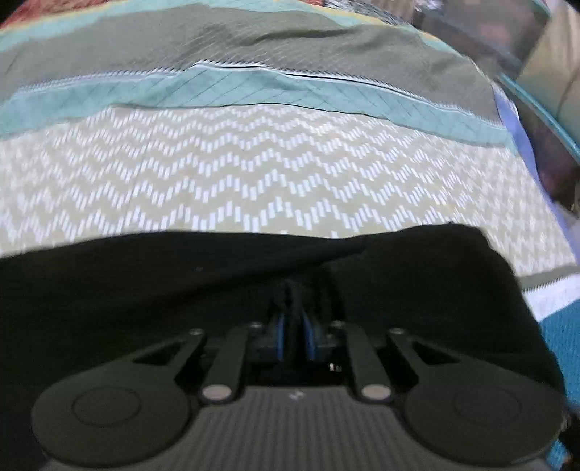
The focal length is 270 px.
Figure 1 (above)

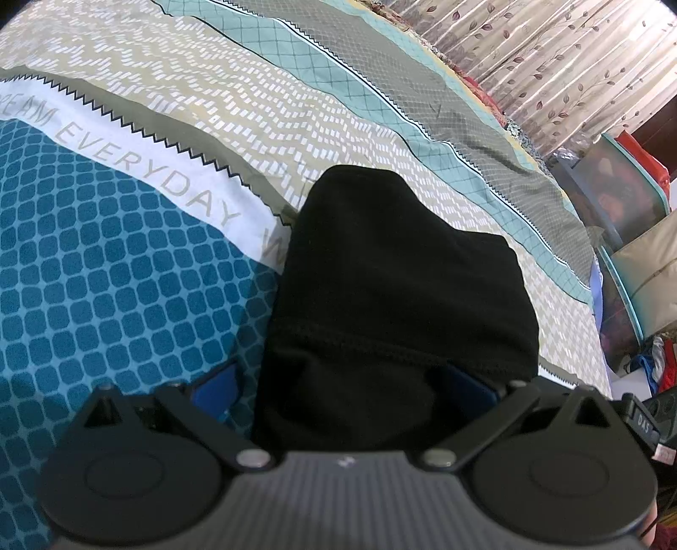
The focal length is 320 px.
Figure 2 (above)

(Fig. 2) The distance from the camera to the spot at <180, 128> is 17 cm.
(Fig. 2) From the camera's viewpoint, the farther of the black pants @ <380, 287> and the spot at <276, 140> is the spot at <276, 140>.
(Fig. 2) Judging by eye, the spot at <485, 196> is 51 cm from the camera.
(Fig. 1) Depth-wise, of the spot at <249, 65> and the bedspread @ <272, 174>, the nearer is the bedspread @ <272, 174>.
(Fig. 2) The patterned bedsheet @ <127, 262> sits 11 cm from the camera.
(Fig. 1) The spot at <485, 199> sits 29 cm from the camera.
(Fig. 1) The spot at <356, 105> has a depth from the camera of 33 cm.
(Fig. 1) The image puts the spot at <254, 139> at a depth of 26 cm.
